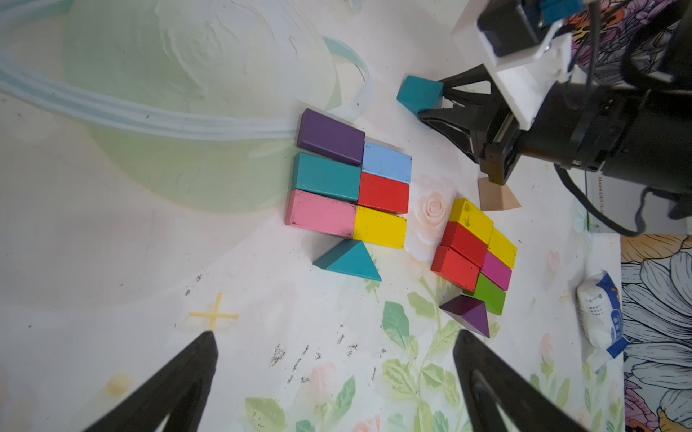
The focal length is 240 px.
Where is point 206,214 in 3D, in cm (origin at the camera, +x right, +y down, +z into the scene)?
(-9.9, 0.3, 18.2)

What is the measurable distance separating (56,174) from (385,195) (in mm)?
236

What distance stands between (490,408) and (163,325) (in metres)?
0.19

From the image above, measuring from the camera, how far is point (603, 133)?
17.6cm

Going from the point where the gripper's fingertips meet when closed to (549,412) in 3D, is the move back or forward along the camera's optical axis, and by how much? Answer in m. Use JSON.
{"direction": "back", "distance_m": 0.036}

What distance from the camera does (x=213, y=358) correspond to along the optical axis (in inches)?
3.70

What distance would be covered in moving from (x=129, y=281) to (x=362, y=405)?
21.8cm

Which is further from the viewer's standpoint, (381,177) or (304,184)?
(381,177)

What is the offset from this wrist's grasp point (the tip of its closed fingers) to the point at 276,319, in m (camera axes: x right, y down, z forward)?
(-0.051, 0.035, 0.105)

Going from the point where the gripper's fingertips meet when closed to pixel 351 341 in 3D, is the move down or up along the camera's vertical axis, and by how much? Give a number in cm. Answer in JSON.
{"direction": "down", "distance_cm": 6.7}

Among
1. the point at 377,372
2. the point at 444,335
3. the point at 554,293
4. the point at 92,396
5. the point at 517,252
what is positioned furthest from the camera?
the point at 554,293

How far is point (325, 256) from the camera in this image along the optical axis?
0.22m

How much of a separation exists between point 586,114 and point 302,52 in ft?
0.76

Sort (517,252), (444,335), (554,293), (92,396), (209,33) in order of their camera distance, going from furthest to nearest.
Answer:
(554,293) → (517,252) → (444,335) → (209,33) → (92,396)

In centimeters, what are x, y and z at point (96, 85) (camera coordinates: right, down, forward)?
(-15.8, -7.6, 15.8)

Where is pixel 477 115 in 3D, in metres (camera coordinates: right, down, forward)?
(0.129, -0.082, 0.225)

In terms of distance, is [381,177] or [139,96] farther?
[381,177]

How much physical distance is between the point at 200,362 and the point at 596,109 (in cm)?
28.2

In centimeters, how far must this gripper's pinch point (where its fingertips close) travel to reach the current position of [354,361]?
15.9

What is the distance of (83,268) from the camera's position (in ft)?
0.49

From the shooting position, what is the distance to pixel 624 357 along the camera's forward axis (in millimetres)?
549

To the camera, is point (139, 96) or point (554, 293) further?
point (554, 293)

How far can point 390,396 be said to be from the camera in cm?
24.5

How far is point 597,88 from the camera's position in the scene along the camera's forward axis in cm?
18.1

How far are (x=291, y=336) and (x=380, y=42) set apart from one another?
292 mm

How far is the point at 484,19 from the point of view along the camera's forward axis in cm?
15.0

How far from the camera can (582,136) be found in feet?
0.60
